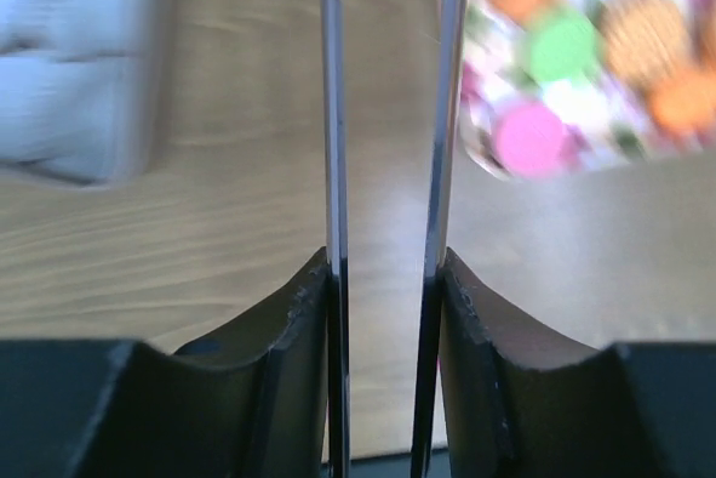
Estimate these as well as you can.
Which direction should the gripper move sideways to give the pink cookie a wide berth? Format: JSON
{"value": "left"}

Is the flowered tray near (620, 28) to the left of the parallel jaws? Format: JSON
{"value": false}

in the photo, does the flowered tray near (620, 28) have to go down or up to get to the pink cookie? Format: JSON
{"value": "down"}

